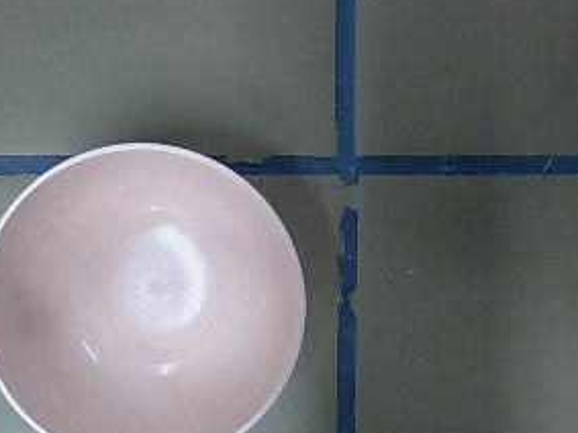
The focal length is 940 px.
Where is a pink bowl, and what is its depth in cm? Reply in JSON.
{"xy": [139, 297], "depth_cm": 48.8}
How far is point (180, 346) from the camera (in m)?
0.489
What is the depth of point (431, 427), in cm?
50.4
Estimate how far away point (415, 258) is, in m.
0.494
